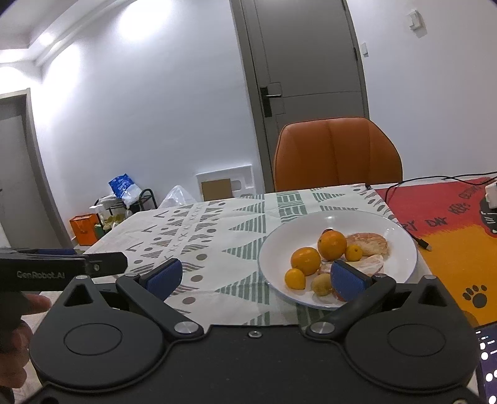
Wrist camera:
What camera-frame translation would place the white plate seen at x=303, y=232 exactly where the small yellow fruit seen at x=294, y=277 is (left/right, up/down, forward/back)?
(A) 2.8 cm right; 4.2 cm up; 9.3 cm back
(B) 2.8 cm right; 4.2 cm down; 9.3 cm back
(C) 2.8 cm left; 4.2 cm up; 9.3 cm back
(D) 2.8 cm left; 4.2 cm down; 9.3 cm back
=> (D)
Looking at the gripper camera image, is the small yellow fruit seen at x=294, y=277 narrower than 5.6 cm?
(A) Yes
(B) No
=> (A)
